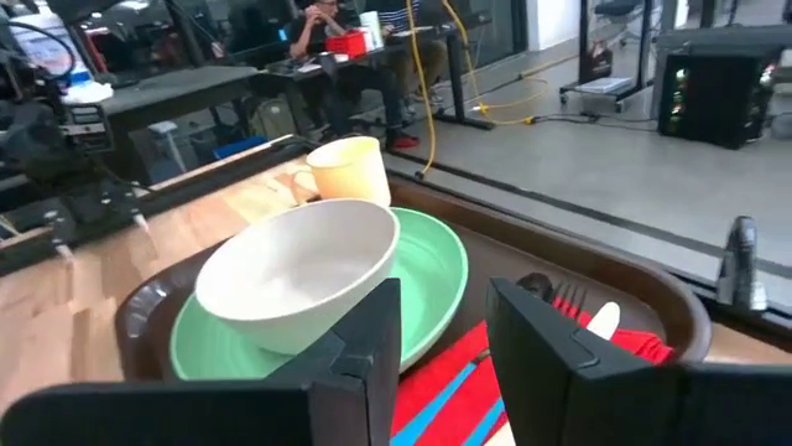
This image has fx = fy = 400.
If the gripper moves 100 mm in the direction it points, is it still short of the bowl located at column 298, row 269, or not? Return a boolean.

True

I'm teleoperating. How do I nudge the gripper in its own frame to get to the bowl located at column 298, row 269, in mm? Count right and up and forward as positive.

-122, -138, 287

